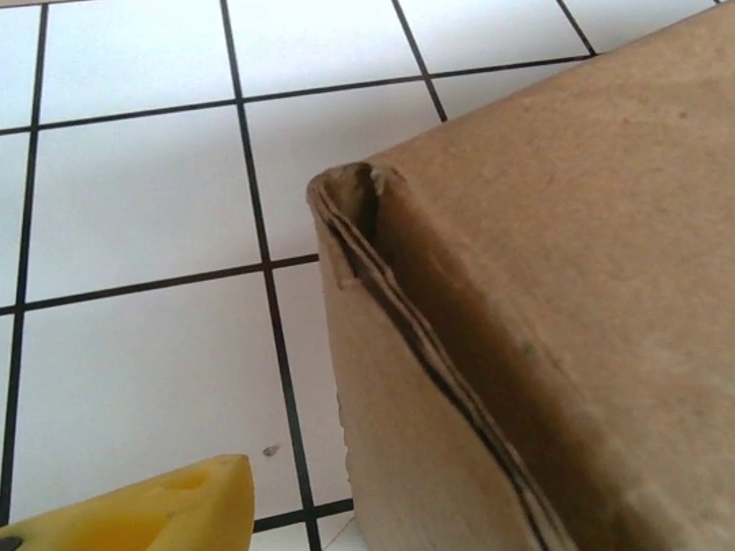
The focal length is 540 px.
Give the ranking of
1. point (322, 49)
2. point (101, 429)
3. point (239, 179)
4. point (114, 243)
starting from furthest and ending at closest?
point (322, 49) → point (239, 179) → point (114, 243) → point (101, 429)

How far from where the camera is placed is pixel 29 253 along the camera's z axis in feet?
0.738

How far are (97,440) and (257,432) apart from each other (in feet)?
0.186

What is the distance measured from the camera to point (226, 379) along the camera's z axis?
0.202 metres

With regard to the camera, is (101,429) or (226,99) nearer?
(101,429)

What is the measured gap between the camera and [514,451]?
0.062 meters

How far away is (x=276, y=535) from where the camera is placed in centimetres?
17.6

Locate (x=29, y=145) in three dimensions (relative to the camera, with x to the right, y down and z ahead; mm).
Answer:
(-162, -62, 254)

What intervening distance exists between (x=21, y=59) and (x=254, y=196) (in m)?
0.159

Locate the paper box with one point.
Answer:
(582, 299)

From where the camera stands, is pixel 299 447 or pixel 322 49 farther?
pixel 322 49

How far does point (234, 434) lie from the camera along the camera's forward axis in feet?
0.628

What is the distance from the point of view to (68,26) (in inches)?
11.74

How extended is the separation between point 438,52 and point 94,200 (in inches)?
7.69

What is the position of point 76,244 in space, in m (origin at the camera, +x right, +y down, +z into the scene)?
(-0.125, -0.013, 0.228)

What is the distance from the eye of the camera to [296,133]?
26.6 cm

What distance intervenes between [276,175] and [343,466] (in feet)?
0.443

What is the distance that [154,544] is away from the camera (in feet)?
0.203
